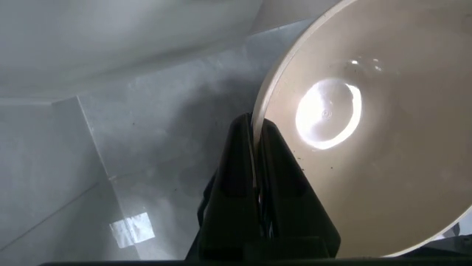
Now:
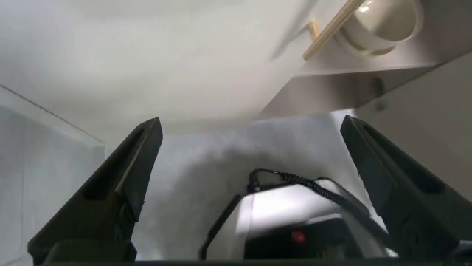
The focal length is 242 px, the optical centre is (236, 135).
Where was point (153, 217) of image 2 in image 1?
[151, 166]
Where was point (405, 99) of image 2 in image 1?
out of view
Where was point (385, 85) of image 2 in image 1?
out of view
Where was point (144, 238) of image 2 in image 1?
[147, 187]
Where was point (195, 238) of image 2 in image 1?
[202, 182]
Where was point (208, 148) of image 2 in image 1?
[200, 79]
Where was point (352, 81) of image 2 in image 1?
out of view
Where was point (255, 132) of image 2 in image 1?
[259, 49]
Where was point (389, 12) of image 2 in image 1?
out of view
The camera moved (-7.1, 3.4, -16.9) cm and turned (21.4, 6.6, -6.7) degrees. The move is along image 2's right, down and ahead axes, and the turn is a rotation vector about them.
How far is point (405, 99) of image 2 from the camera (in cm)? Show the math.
Same point in image 1: out of view, so can't triangulate
Estimated depth ≈ 65.7 cm
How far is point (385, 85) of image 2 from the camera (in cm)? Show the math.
Same point in image 1: out of view, so can't triangulate
Estimated depth ≈ 71.8 cm
